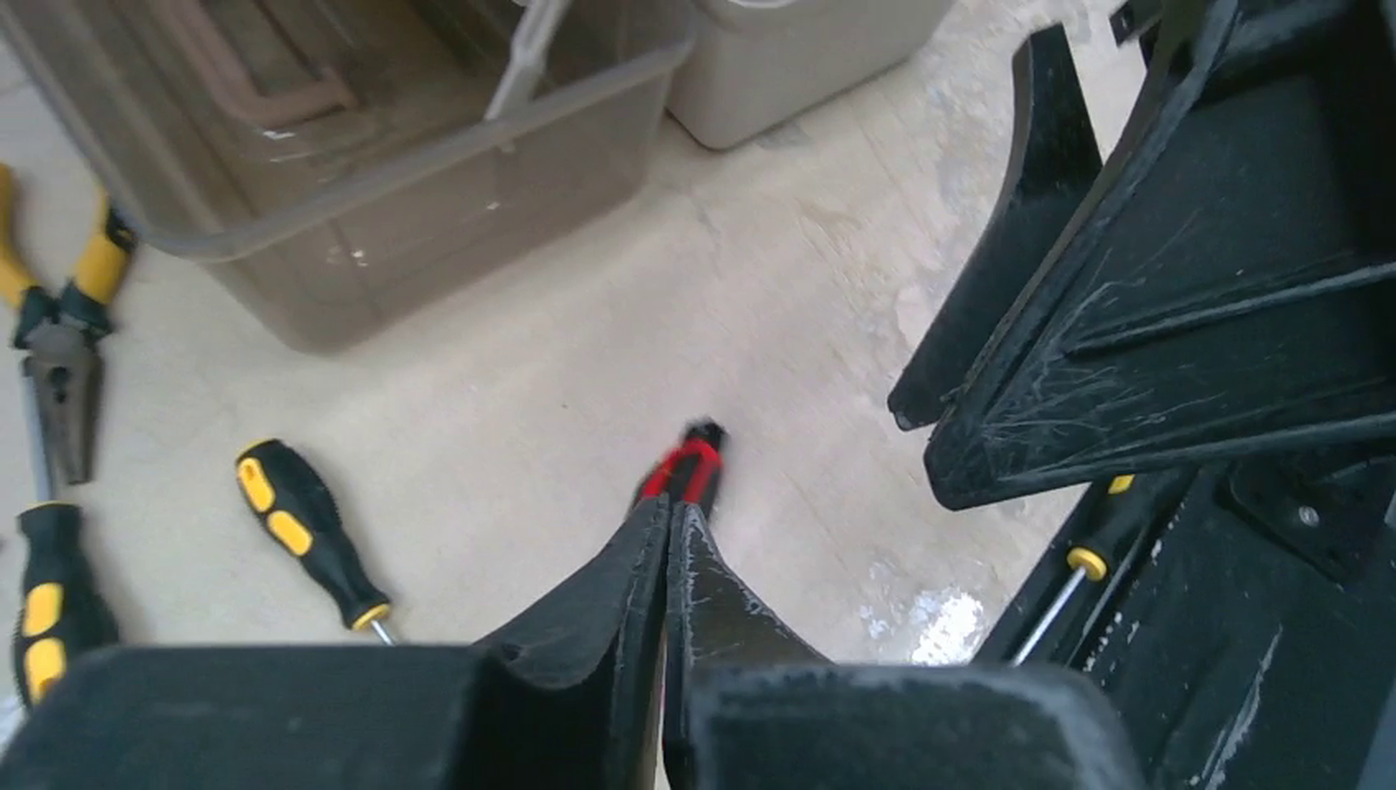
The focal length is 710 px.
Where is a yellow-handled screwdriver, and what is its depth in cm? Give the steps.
Location: (288, 494)
Opposite edges: (256, 445), (369, 627)
Apparent size = sqrt((369 - 256)^2 + (627 - 445)^2) = 214 px
Physical size ≈ 8.2 cm
Depth = focal length * physical size / apparent size = 710 * 8.2 / 214 = 27.2 cm
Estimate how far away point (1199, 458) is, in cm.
11.9
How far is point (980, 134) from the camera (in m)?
0.439
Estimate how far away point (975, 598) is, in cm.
31.3
